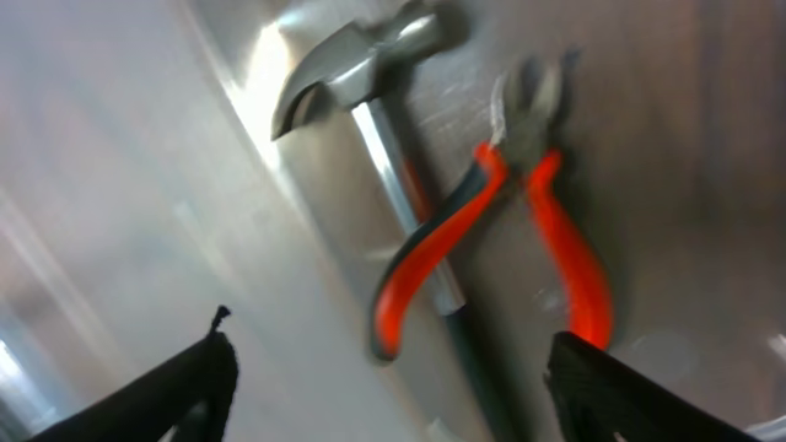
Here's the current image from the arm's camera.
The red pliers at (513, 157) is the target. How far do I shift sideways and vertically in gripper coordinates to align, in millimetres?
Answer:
The in-plane displacement from the gripper axis to the red pliers at (513, 157) amounts to 42 mm right and 34 mm up.
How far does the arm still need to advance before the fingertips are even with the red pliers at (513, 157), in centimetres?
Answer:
The red pliers at (513, 157) lies ahead of the gripper tips, along the gripper axis, by 6.0 cm.
